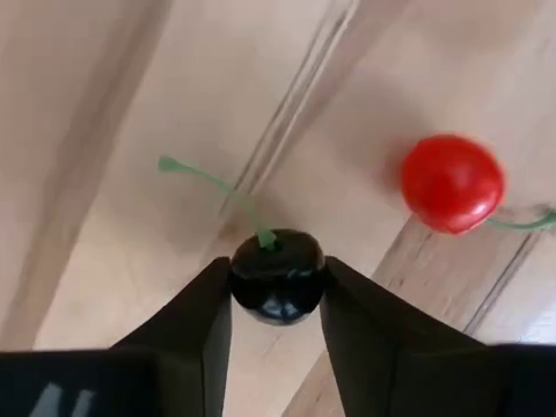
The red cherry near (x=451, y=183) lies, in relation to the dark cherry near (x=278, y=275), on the right side of it in the image.
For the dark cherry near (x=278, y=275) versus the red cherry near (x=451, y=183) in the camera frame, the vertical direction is down.
